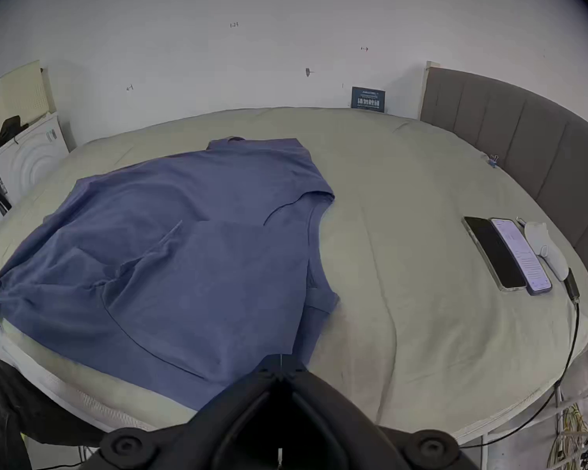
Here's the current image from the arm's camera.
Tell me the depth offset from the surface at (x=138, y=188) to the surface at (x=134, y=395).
-7.7 in.
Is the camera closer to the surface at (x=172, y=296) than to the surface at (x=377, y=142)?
Yes.
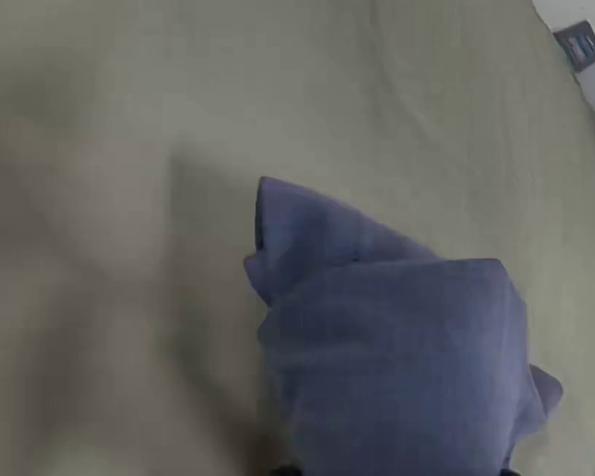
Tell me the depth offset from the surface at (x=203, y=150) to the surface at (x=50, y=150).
-1.4 in.
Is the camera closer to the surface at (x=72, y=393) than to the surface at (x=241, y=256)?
Yes.
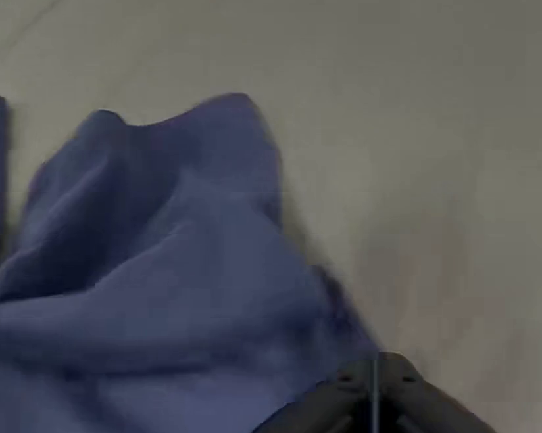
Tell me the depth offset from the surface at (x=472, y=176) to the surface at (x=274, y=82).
2.0 in.
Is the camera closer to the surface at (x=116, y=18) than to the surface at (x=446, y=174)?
No.
